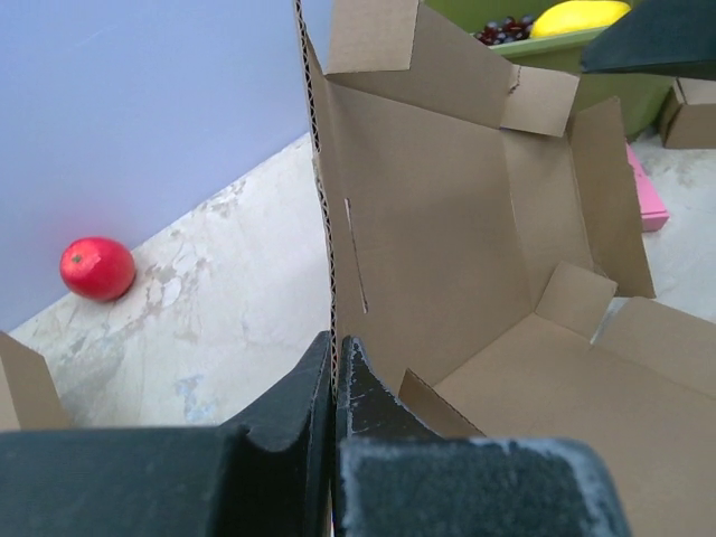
- farther one between pixel (114,341) and the paper box at (448,235): Pixel (114,341)
- depth offset pixel (173,91) relative to pixel (33,398): 17.4 centimetres
- pixel (128,226) compared to pixel (173,408), nearer: Pixel (173,408)
- camera depth of pixel (191,328): 49.2 centimetres
